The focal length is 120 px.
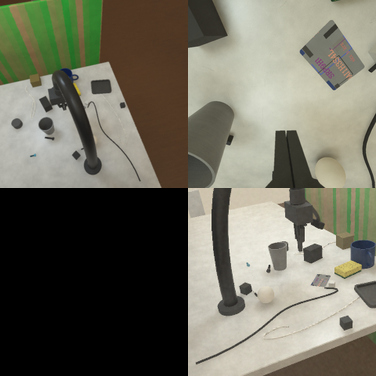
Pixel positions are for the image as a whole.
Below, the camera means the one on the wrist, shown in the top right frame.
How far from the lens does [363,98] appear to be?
205mm

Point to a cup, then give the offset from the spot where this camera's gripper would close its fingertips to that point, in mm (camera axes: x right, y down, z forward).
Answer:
[196,142], offset (-89, 14, 18)

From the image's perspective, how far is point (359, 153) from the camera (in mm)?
267

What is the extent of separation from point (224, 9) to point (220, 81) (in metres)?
0.095

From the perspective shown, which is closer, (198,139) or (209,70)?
(198,139)

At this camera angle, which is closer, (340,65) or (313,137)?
(340,65)

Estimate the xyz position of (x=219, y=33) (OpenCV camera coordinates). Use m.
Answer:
(-0.070, -0.067, 0.129)

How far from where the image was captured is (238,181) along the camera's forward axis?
299mm

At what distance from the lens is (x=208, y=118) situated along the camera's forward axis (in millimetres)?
147

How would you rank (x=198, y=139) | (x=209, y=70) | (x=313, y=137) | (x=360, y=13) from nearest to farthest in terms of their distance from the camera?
1. (x=198, y=139)
2. (x=360, y=13)
3. (x=209, y=70)
4. (x=313, y=137)

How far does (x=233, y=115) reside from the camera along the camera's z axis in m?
0.200

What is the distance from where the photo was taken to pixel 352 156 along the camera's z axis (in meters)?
0.270

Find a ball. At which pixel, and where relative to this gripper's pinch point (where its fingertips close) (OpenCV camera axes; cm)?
(330, 173), offset (8.6, 11.3, 12.8)

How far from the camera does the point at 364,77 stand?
7.39 inches

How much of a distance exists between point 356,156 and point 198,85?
34.5 cm

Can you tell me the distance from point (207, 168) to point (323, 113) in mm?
193

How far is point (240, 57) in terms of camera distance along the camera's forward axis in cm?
16.5

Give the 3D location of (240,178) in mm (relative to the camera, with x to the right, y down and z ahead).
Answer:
(-105, 214, 295)

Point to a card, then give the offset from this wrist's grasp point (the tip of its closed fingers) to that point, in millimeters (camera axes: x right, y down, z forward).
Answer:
(332, 56), offset (67, -87, 74)

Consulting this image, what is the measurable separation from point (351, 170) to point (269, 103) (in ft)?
0.888
